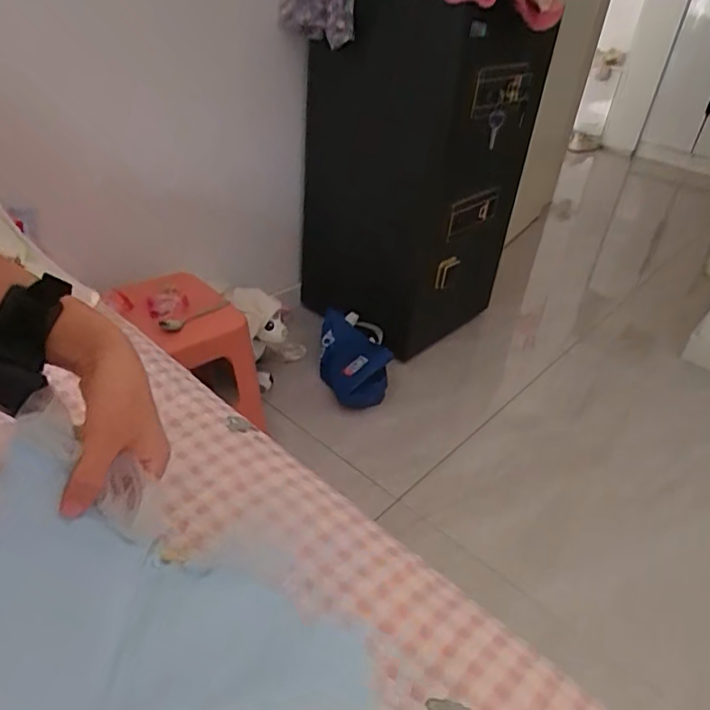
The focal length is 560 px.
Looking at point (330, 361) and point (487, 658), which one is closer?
point (487, 658)

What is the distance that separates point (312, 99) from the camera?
141.0 cm

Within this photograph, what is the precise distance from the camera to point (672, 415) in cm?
158.1

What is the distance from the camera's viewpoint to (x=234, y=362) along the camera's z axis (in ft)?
3.61

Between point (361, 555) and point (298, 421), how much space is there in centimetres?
84.7

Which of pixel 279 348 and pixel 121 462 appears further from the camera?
pixel 279 348

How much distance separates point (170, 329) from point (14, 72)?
1195mm

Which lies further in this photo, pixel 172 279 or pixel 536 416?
pixel 536 416

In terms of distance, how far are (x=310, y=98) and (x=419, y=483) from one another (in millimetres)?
980

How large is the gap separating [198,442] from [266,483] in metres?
0.10

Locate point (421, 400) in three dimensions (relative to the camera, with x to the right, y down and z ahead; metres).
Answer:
(0.180, 0.124, 1.522)

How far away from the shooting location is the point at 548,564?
3.457 ft

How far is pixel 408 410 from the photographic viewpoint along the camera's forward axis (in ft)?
4.85

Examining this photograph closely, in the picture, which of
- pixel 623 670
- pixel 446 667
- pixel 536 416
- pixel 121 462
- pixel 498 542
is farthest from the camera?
pixel 536 416

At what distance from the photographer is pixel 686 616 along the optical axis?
103.7 centimetres

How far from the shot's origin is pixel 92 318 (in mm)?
407

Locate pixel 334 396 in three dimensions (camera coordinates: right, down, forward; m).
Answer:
(-0.053, 0.107, 1.459)

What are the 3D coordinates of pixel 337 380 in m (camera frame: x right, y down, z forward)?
(-0.046, 0.068, 1.479)

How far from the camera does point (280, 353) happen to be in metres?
1.54

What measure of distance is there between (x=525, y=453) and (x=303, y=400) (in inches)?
22.16

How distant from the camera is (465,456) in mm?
1345

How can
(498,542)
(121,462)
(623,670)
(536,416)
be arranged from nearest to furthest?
(121,462), (623,670), (498,542), (536,416)

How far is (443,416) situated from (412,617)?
994 millimetres
